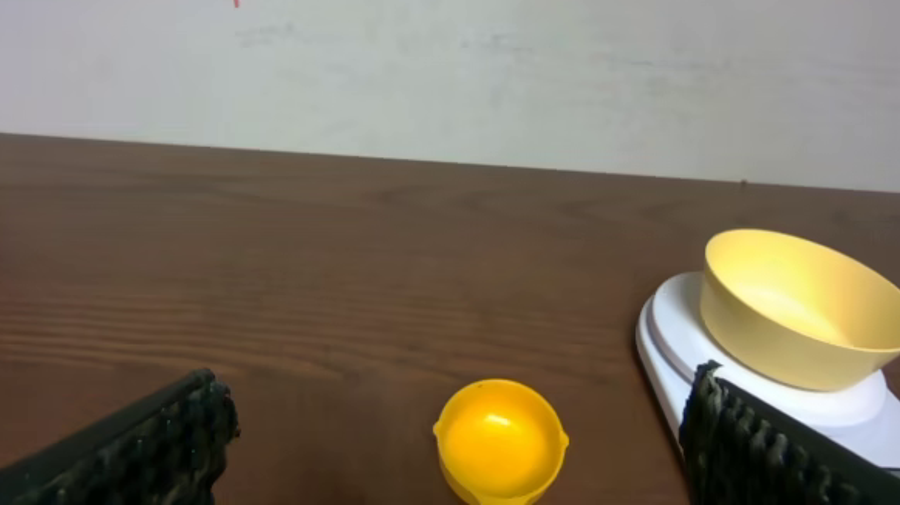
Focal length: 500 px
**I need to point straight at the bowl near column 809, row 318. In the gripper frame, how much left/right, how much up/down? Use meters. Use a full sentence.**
In gripper coordinates, pointing the fingers straight at the bowl near column 809, row 318 calls for a shift of 0.240 m right and 0.135 m down.

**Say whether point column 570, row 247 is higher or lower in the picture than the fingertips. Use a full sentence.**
In the picture, point column 570, row 247 appears higher than the fingertips.

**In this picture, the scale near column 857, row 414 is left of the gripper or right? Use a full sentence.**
To grasp the scale near column 857, row 414, the jaws have to slide right.

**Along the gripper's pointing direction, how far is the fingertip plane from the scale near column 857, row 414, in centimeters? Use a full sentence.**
Only counting the approach direction, the scale near column 857, row 414 is forward of the fingertip plane by 13.6 cm.

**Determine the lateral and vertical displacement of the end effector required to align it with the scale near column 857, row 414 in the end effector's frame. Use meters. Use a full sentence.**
Aligning the claw with the scale near column 857, row 414 in gripper coordinates takes 0.224 m right and 0.147 m down.

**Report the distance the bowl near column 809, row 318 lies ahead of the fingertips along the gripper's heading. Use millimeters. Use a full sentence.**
The axial distance from the jaws to the bowl near column 809, row 318 is 210 mm.

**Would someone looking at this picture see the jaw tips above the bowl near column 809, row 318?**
No.

